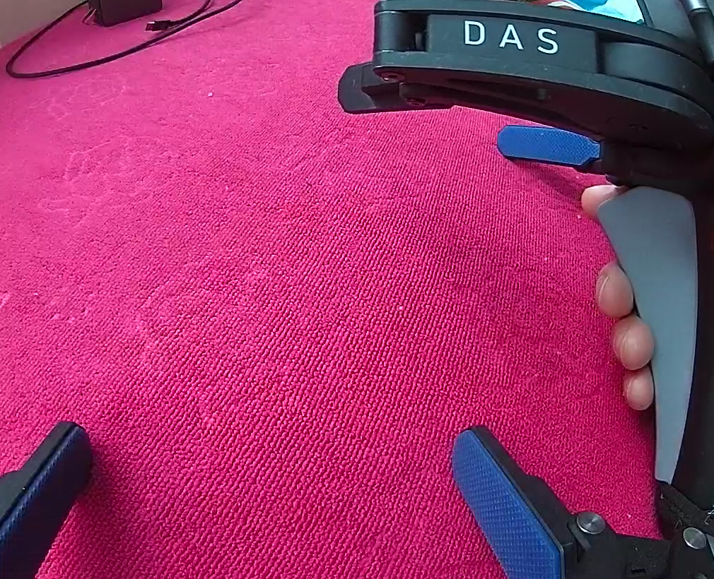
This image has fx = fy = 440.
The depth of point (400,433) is 115 millimetres.
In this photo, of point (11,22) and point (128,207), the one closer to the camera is point (128,207).
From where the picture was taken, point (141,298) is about 130 millimetres away.
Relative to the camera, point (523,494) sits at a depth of 81 millimetres.
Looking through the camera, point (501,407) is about 125 millimetres away.
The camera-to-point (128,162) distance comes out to 175 millimetres.
